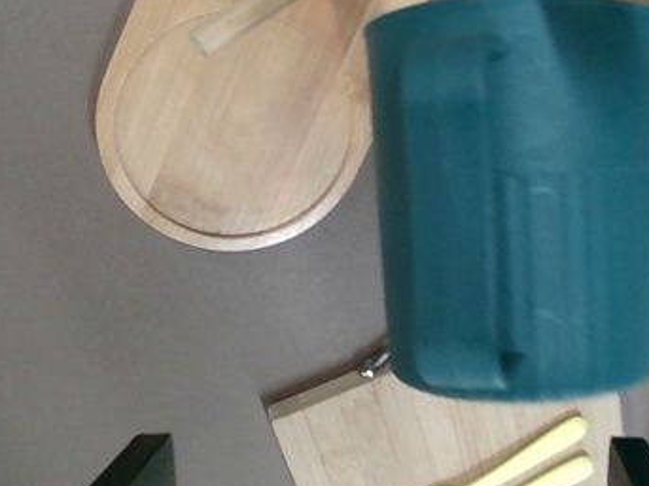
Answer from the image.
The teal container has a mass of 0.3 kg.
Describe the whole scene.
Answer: A large teal jug or cup with a handle is close to the camera on the right, above a grey surface. A rounded wooden board with a groove lies at the top, and a rectangular wooden board with a small metal fitting lies at the bottom. Two yellow handles are visible over the lower board.
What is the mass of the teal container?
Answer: The teal container has a mass of 0.3 kg.
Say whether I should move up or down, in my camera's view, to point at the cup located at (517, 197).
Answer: up
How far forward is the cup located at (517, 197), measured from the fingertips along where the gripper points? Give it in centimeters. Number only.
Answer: 0.7
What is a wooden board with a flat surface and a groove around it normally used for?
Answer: Cutting or serving food
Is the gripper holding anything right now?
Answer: No, the dark fingertips at the bottom edge are apart with nothing gripped between them.
